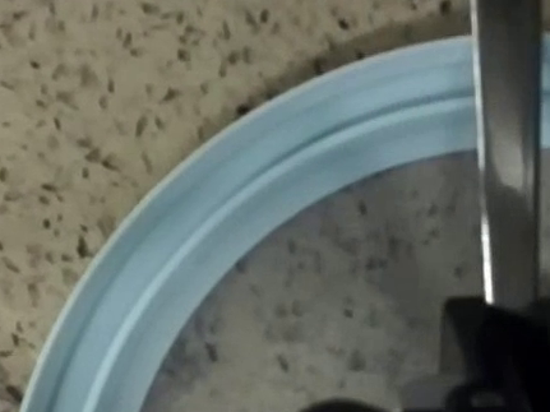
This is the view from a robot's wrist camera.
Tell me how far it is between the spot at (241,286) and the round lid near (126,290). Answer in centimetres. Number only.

2.2

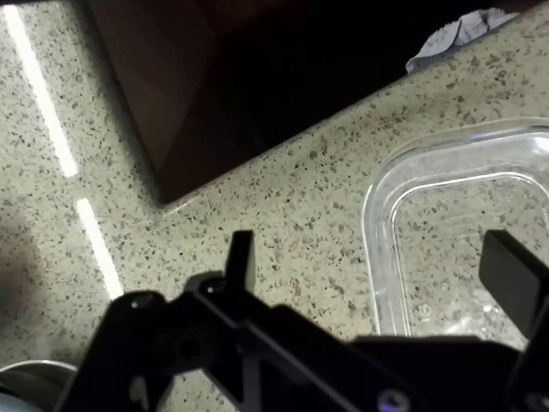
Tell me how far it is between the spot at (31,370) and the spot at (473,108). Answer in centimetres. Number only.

34.4

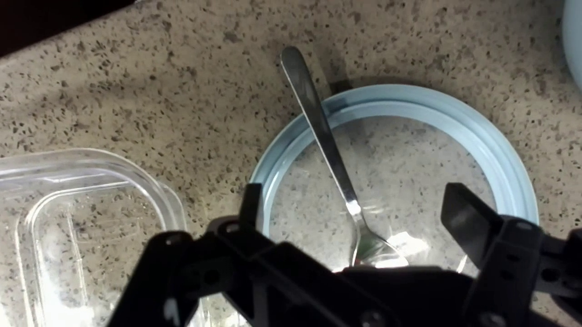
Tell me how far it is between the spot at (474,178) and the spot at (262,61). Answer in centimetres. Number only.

16.2

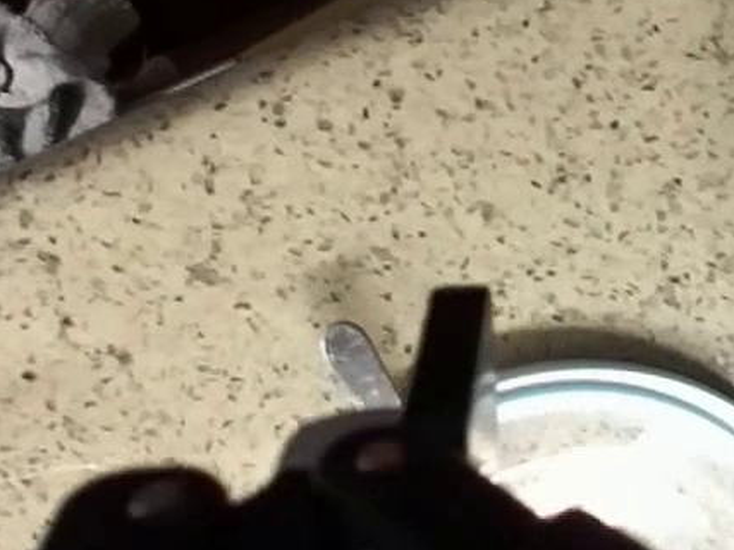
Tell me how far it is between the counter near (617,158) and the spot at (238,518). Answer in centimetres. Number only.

27.1

